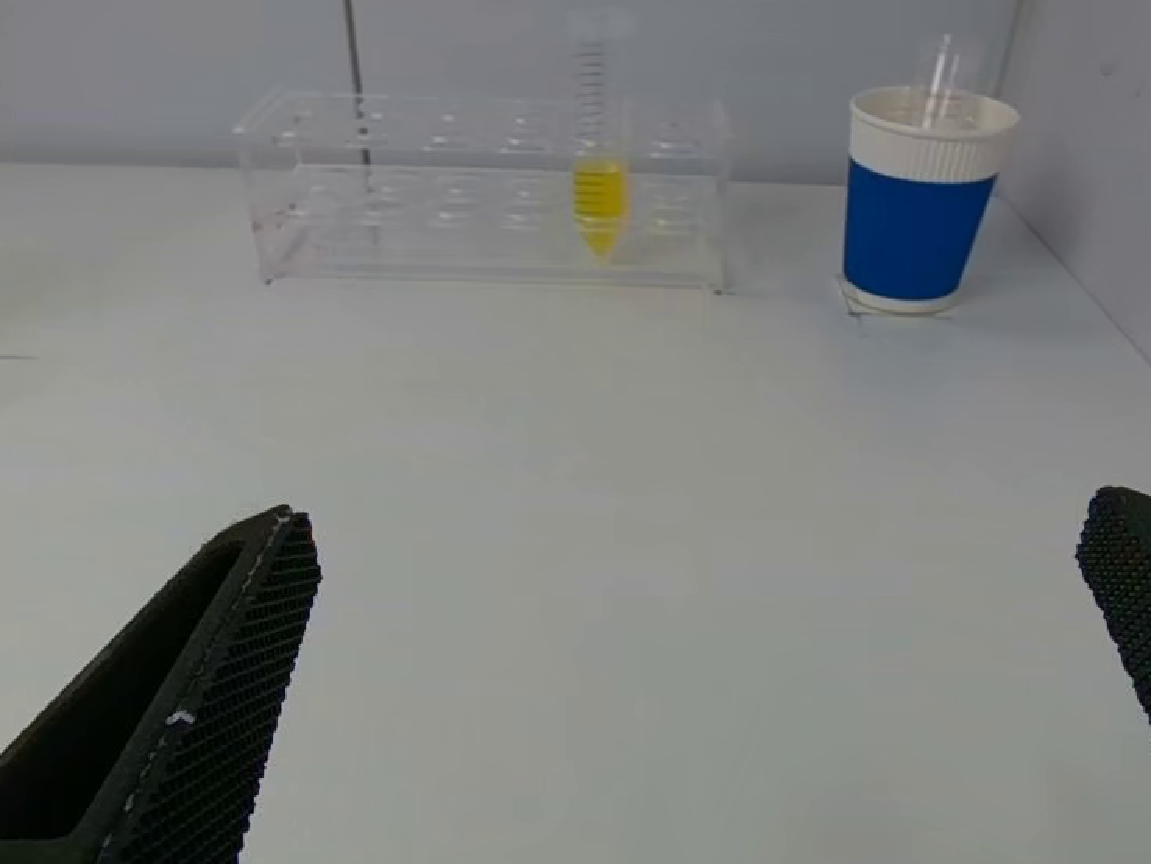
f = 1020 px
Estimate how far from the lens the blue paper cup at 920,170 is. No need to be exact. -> about 45cm
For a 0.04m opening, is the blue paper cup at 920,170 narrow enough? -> no
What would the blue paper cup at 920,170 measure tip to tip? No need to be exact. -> about 9cm
